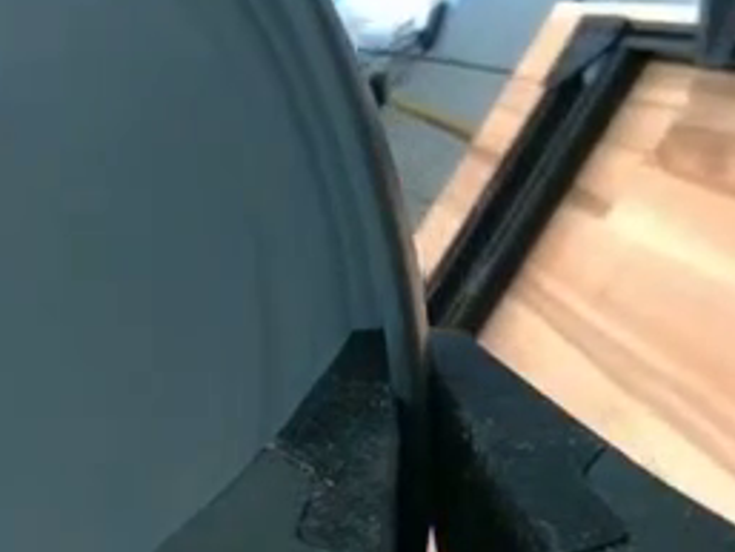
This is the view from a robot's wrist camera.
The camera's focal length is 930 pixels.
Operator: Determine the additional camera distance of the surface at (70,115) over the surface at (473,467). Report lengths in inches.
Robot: about 2.1 in
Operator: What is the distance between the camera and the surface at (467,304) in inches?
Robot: about 25.6 in
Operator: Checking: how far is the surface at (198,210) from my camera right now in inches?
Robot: about 5.2 in
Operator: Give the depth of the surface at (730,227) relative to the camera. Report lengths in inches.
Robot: about 19.0 in
